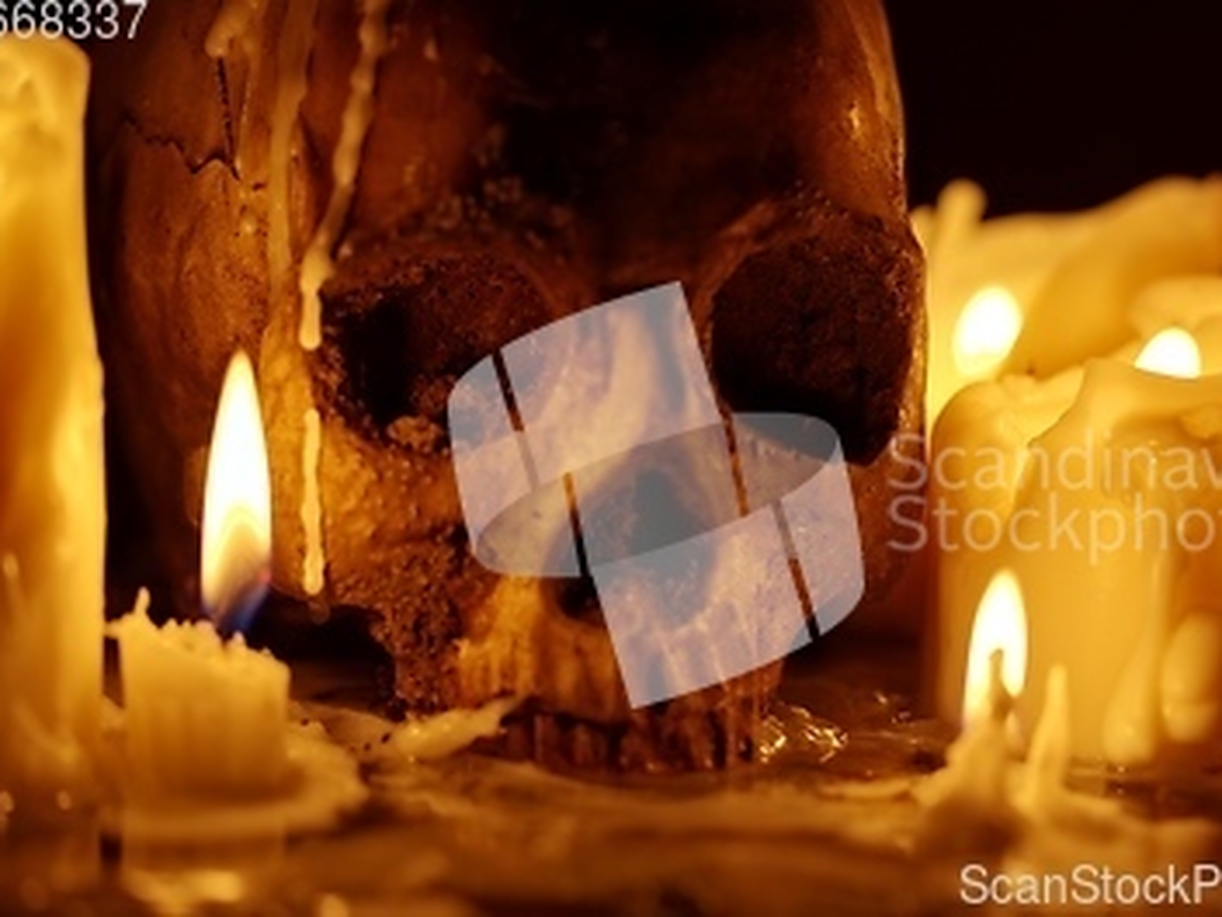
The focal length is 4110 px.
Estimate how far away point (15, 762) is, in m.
0.619
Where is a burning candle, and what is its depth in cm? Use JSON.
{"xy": [1182, 526], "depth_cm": 66.2}
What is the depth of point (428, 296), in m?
0.663
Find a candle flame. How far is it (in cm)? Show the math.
Pixel: (237, 505)
Edge pixels: (230, 626), (241, 352)
Size in pixels = √((241 - 230)² + (626 - 352)²) = 274 px
Physical size ≈ 4.4 cm
Distance = focal length × physical size / size in pixels = 4110 × 4.4 / 274 = 66.0 cm
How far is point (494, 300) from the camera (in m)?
0.667
